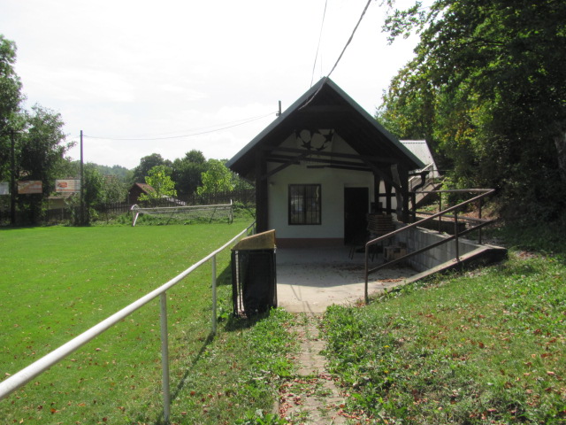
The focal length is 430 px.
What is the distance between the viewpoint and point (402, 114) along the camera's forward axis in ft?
48.1

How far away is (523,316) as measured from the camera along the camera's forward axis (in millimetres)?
4504

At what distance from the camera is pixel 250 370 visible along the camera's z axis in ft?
13.7

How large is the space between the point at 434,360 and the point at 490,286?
2.74m

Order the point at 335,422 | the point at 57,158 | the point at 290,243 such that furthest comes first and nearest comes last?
the point at 57,158 → the point at 290,243 → the point at 335,422

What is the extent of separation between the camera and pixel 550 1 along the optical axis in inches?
366

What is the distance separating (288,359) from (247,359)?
443 millimetres

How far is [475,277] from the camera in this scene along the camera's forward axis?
673 cm

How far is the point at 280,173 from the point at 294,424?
11.6 m

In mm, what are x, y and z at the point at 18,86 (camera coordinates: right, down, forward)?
(-25232, -12005, 40906)

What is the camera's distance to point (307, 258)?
40.2ft

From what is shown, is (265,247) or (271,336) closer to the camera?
(271,336)

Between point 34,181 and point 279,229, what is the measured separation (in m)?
33.2

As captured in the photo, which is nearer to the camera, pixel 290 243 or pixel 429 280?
pixel 429 280

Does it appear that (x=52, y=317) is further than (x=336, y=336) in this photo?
Yes

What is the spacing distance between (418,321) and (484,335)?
0.81m

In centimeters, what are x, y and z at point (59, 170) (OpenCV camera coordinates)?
(-2246, -422, 4319)

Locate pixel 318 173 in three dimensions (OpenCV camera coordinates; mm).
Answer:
(1206, -1295, 14453)

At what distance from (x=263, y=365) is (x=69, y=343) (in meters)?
2.45

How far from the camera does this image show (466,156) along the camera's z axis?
15.6m

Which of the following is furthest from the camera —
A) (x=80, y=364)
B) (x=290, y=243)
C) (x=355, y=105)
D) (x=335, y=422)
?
(x=290, y=243)

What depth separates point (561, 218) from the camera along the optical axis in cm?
955

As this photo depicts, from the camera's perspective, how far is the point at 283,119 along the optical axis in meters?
10.7
